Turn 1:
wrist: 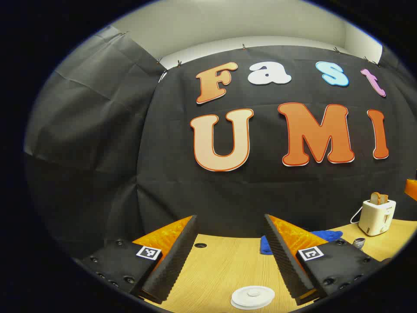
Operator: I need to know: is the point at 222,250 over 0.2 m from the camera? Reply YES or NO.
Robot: YES
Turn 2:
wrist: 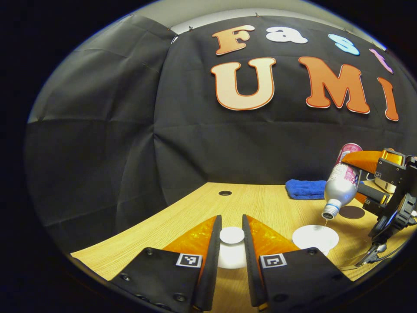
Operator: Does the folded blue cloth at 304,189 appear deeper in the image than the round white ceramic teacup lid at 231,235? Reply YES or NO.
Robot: YES
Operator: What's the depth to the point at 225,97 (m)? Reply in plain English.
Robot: Seen from the camera, the point at 225,97 lies at a depth of 0.614 m.
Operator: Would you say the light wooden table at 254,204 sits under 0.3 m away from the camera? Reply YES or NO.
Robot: NO
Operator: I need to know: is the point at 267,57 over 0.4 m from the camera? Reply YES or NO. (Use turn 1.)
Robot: YES
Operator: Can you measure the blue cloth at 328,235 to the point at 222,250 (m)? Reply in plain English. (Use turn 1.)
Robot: The segment joining the blue cloth at 328,235 and the point at 222,250 has a length of 0.475 m.
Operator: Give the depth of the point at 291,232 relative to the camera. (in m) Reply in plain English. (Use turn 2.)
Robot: The z-distance from the camera to the point at 291,232 is 0.235 m.
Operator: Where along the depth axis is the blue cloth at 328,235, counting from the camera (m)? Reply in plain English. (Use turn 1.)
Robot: Relative to the camera, the blue cloth at 328,235 sits at a depth of 0.324 m.
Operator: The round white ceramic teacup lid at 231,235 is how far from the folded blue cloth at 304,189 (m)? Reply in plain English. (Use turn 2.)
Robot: The real-world distance between the folded blue cloth at 304,189 and the round white ceramic teacup lid at 231,235 is approximately 0.484 m.
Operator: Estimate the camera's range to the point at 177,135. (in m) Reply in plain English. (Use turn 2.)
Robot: The point at 177,135 lies at roughly 0.703 m from the camera.
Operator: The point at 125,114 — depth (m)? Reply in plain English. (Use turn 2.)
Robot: The point at 125,114 sits 0.532 m from the camera.
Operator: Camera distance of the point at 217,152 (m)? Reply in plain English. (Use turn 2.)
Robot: The z-distance from the camera to the point at 217,152 is 0.682 m.
